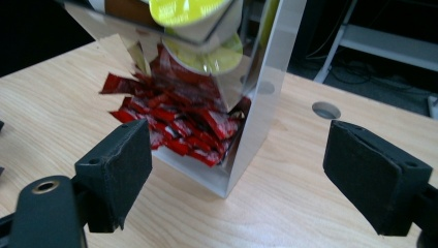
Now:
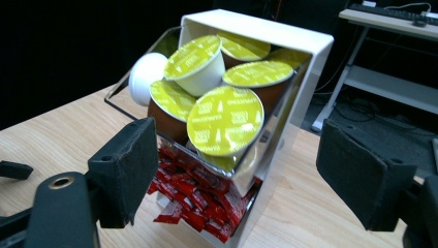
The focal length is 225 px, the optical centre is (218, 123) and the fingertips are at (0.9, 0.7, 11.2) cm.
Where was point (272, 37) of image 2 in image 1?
out of view
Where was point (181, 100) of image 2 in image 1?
out of view
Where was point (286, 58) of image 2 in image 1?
out of view
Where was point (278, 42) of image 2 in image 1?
out of view
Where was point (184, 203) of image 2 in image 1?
[165, 132]
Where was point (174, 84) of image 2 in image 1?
out of view
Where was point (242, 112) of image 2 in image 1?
out of view
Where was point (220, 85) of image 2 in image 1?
out of view
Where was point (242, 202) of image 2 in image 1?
[229, 122]
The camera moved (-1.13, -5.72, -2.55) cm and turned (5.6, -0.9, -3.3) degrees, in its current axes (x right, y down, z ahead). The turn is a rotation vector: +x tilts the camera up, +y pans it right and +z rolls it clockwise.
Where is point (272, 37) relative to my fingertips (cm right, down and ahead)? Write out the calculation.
Match in image 1: out of view, so can't triangulate
Depth by eye ~ 19.4 cm
Right of the camera = (x - centre x) * depth / focal length = (272 - 218) * 19.4 / 225 = 4.7 cm
Down from the camera = (y - centre y) * depth / focal length = (37 - 123) * 19.4 / 225 = -7.4 cm
Offset = (right, down, depth) - fingertips = (4.7, -7.4, 19.4) - (0.9, 0.7, 11.2) = (3.8, -8.1, 8.2) cm
Would the fingertips close on that exact spot? no
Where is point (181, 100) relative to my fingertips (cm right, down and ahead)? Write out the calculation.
Match in image 1: out of view, so can't triangulate
Depth by eye ~ 17.5 cm
Right of the camera = (x - centre x) * depth / focal length = (181 - 218) * 17.5 / 225 = -2.9 cm
Down from the camera = (y - centre y) * depth / focal length = (100 - 123) * 17.5 / 225 = -1.8 cm
Offset = (right, down, depth) - fingertips = (-2.9, -1.8, 17.5) - (0.9, 0.7, 11.2) = (-3.8, -2.5, 6.3) cm
Would the fingertips close on that exact spot? no
